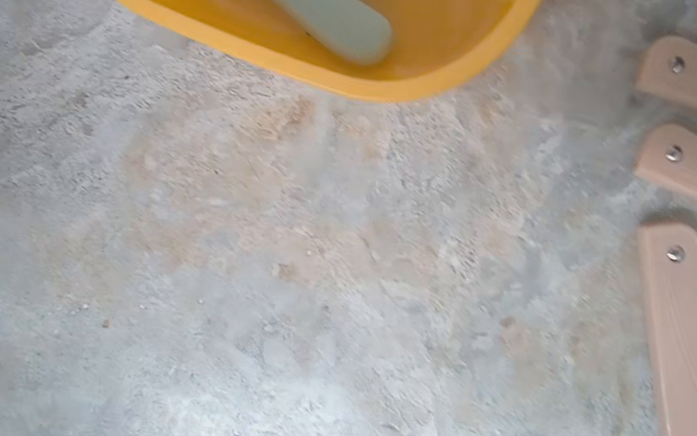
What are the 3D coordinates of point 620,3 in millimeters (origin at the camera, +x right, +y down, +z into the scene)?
(108, -79, 208)

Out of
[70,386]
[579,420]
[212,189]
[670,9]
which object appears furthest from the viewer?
[70,386]

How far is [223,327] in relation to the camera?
0.876 feet

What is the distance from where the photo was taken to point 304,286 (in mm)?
255

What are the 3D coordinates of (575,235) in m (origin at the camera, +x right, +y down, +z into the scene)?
(0.091, 0.007, 0.220)

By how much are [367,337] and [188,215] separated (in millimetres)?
95

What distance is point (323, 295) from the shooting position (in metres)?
0.253

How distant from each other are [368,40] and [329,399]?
5.58 inches

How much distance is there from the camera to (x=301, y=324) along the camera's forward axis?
0.257m

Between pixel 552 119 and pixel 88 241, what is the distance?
0.216 metres

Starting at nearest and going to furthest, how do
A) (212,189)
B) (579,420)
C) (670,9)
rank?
(670,9) < (579,420) < (212,189)

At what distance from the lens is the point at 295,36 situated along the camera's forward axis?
0.790 feet

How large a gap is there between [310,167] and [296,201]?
0.049ft

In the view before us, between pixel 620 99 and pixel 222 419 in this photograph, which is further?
pixel 222 419

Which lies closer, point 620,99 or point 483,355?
point 620,99

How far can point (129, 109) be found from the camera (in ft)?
0.894

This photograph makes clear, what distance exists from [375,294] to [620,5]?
148 millimetres

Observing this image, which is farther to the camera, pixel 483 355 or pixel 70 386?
pixel 70 386

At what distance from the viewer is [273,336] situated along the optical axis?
26.1 cm

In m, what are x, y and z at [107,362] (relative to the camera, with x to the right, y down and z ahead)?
(-0.108, 0.060, 0.284)

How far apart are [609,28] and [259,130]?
0.153 meters

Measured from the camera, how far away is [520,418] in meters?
0.232

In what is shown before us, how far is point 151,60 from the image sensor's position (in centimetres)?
26.7
